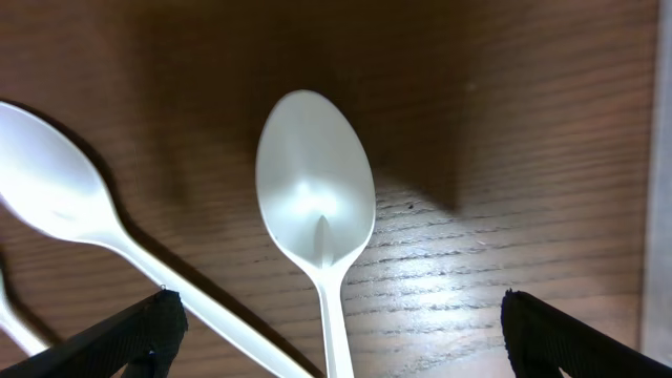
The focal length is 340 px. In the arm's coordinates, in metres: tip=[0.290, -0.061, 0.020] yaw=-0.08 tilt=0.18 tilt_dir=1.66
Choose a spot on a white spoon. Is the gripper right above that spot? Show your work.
White spoon: at (28, 344)
Going straight down, the gripper lands at: (338, 266)
Gap right in the image ≈ -0.131 m
Gap up in the image ≈ -0.045 m
Image right, in the arm's axes = (cos(yaw), sin(yaw)) = (cos(-0.08), sin(-0.08)) = (0.997, -0.080)
Image up, in the arm's axes = (-sin(yaw), cos(yaw)) = (0.080, 0.997)
Move = gap right · image right + gap up · image up = -0.131 · (0.997, -0.080) + (-0.045) · (0.080, 0.997) = (-0.134, -0.034) m
Target = tip + move = (0.290, -0.061) + (-0.134, -0.034) = (0.156, -0.095) m
Distance to move = √((-0.134)² + (-0.034)²) = 0.138 m
Lined up (within 0.02 m)? 0.138 ≥ 0.02, so no
